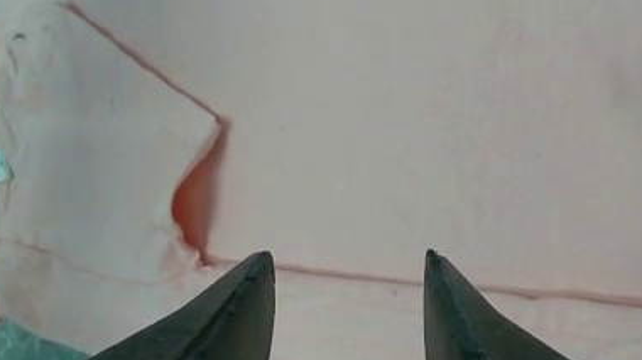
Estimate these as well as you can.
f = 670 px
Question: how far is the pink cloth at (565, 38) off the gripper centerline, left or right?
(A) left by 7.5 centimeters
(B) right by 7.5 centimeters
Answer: B

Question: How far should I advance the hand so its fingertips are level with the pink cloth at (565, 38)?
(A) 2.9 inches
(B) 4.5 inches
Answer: B

